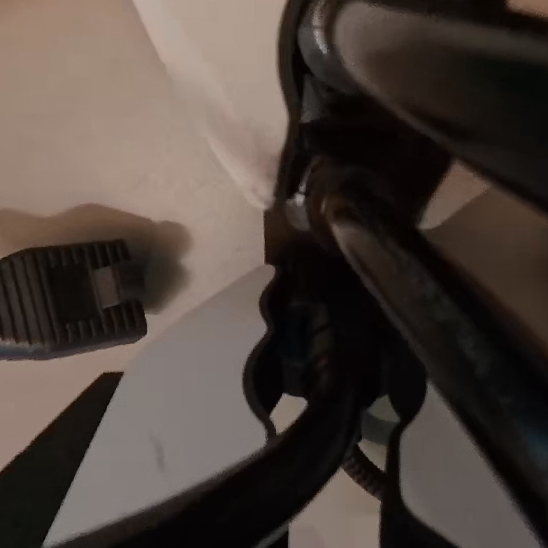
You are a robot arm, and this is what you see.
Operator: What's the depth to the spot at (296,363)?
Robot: Approximately 0.115 metres.
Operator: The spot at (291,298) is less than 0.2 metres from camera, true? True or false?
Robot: True.
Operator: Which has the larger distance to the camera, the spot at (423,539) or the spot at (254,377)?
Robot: The spot at (254,377).
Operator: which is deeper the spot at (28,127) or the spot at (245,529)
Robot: The spot at (28,127).
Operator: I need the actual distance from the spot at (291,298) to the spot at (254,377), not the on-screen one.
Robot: Approximately 0.029 metres.
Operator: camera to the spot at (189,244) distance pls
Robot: Approximately 0.173 metres.
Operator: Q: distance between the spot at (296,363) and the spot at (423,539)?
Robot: Approximately 0.054 metres.
